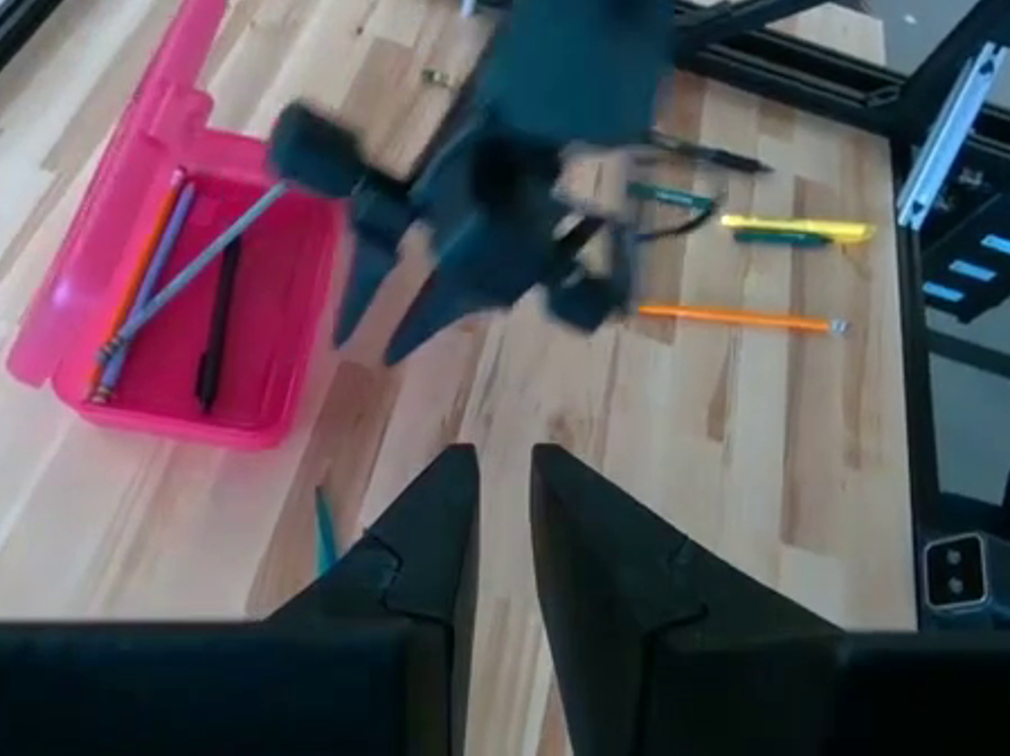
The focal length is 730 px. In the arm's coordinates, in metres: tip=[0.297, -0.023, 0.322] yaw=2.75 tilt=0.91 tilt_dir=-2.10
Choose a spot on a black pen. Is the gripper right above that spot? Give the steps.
Black pen: at (208, 376)
Spot straight below the gripper: (359, 711)
Gap right in the picture ≈ -0.108 m
Gap up in the picture ≈ 0.187 m
Picture right, in the arm's axes = (cos(yaw), sin(yaw)) = (cos(2.75), sin(2.75)) = (-0.924, 0.382)
Picture up, in the arm's axes = (-sin(yaw), cos(yaw)) = (-0.382, -0.924)
Move = gap right × picture right + gap up × picture up = -0.108 × (-0.924, 0.382) + 0.187 × (-0.382, -0.924) = (0.028, -0.214) m
New position = tip + move = (0.297, -0.023) + (0.028, -0.214) = (0.325, -0.237) m
Length of the move = √(0.028² + (-0.214)²) = 0.216 m
Lined up (within 0.02 m)? 0.216 ≥ 0.02, so no
